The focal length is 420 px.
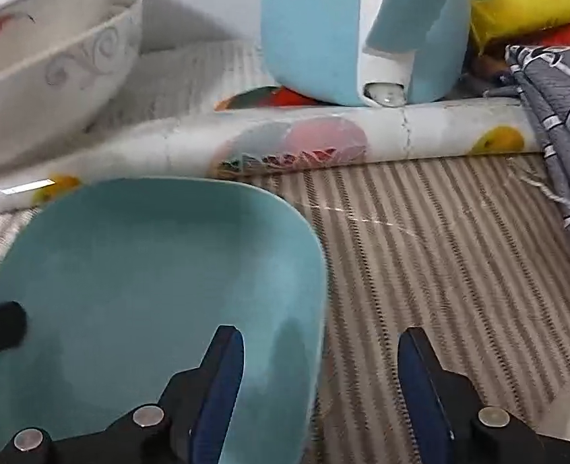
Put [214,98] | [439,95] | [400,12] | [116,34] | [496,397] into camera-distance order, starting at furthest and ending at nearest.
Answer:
[214,98]
[439,95]
[116,34]
[400,12]
[496,397]

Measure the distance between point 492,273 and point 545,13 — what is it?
22.6cm

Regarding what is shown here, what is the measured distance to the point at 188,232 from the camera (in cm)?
17.7

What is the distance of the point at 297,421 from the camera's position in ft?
0.422

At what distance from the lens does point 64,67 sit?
0.176m

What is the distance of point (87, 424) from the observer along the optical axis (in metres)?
0.132

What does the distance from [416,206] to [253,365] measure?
0.115m

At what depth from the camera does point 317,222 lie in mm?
197

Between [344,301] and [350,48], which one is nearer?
[344,301]

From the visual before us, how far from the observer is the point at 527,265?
0.177 m

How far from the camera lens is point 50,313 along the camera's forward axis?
0.508ft

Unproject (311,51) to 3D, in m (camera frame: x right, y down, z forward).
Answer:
(0.014, -0.107, 0.230)

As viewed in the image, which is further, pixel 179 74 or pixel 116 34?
pixel 179 74

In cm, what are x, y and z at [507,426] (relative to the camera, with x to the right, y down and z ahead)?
(4.2, 3.8, 6.5)

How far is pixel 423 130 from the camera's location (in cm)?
20.6

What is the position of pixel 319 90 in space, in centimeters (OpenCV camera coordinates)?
(2.0, -8.7, 24.5)

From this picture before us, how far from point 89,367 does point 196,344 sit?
0.152 feet

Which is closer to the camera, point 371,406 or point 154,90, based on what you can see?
point 371,406

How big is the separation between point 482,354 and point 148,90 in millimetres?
274

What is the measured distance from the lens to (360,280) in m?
0.177

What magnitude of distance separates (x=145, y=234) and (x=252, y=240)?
0.048m

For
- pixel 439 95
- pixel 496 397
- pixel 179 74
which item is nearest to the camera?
pixel 496 397

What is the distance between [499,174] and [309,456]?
7.31 inches
